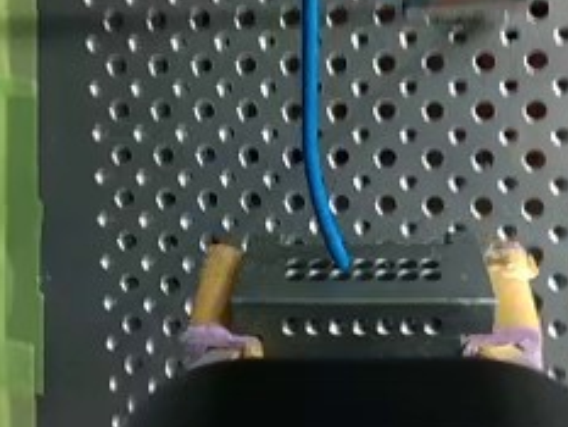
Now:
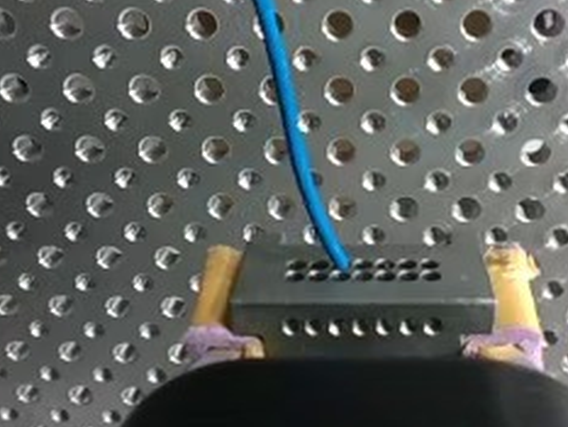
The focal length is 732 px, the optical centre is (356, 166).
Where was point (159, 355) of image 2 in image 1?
out of view
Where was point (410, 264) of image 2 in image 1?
on the gripper
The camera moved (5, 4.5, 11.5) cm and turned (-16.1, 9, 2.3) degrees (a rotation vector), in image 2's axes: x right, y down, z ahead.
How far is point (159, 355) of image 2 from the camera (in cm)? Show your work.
In image 1: out of view, so can't triangulate
Depth ≈ 26.8 cm
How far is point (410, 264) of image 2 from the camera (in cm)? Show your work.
In image 1: it moves with the camera, so can't triangulate
Depth ≈ 13.2 cm
